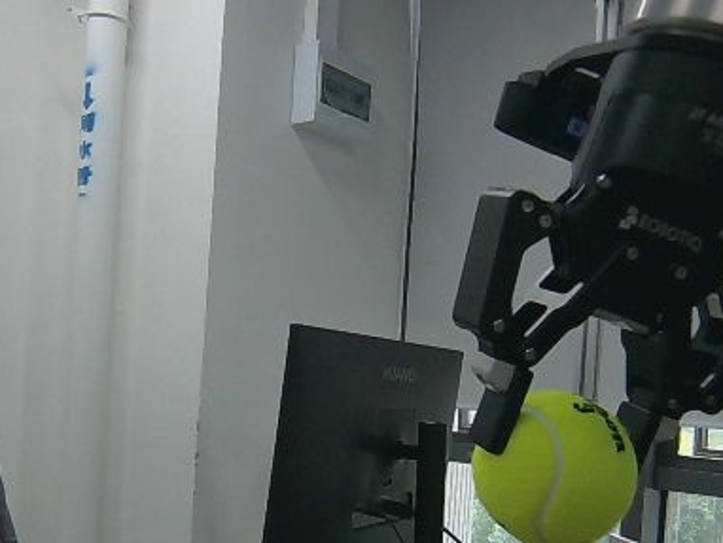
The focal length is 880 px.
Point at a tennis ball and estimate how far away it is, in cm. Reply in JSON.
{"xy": [559, 487], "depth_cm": 35.6}
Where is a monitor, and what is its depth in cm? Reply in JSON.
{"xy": [366, 402], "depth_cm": 119.1}
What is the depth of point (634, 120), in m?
0.347
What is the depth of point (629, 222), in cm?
34.4
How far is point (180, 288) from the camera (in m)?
2.467
